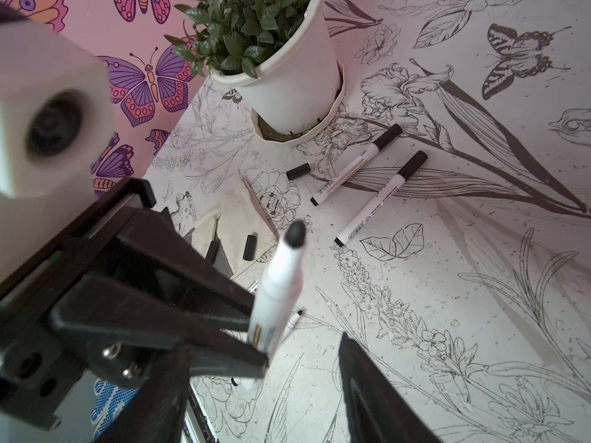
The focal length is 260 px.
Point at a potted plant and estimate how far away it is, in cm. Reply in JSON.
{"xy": [261, 42], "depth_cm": 28.8}
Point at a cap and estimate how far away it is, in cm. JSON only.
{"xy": [418, 159], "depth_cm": 29.3}
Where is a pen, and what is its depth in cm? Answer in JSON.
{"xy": [362, 217], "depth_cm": 30.4}
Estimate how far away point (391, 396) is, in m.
0.066
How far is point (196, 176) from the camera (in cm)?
51.5
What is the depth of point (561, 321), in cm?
20.7
